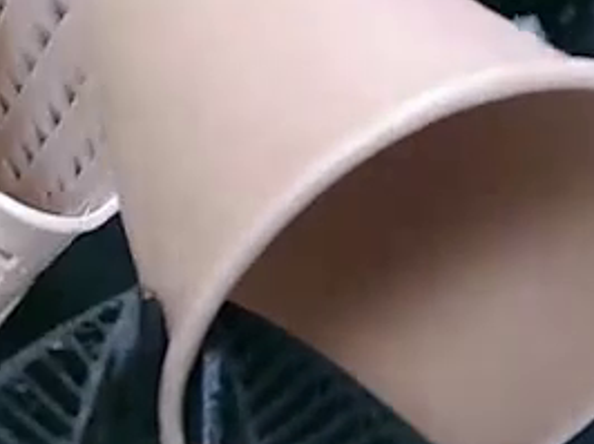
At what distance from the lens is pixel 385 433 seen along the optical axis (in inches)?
4.03

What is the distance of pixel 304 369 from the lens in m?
0.111

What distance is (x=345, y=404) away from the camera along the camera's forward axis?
0.106 metres

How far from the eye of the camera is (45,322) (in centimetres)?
37.4

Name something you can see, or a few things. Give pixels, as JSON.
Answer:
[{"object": "tan paper cup", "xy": [385, 226]}]
